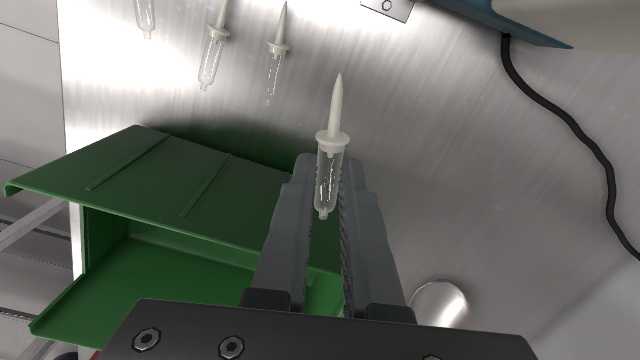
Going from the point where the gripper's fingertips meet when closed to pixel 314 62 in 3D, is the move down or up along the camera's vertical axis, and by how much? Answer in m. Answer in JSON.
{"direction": "up", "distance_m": 0.094}

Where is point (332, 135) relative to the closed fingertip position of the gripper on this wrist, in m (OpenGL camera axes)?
(0.002, 0.016, 0.019)

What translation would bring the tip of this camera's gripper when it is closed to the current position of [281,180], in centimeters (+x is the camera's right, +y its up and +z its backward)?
(-4.1, -0.7, -11.2)

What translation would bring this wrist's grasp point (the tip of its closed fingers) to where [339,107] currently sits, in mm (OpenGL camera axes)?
(5, 29, 26)

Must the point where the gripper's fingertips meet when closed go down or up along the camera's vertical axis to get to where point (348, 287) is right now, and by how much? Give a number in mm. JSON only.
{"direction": "down", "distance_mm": 38}

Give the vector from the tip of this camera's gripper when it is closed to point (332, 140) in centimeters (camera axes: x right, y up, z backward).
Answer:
(0.1, 1.3, 2.1)

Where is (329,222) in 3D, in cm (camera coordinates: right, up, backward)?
(0.8, -3.5, -24.6)

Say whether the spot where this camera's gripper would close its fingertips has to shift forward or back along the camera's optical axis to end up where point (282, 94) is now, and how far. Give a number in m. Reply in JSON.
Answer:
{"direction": "forward", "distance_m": 0.097}

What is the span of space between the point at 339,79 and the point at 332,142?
2.9cm

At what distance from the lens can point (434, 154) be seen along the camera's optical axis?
28.8 centimetres

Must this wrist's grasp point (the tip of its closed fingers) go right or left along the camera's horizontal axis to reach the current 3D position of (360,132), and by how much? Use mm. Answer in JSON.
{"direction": "right", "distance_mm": 34}

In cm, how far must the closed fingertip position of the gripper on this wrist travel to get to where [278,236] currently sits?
7.7

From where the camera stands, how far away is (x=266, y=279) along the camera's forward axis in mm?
80

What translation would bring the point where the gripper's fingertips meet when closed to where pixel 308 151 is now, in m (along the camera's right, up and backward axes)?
(-0.016, 0.022, -0.122)

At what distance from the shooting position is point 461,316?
36.3cm

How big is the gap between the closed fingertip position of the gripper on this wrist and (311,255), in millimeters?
69

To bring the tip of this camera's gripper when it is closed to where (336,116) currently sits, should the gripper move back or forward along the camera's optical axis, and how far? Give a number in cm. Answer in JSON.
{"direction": "back", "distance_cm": 2.4}

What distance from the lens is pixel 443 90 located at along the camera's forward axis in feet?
0.851
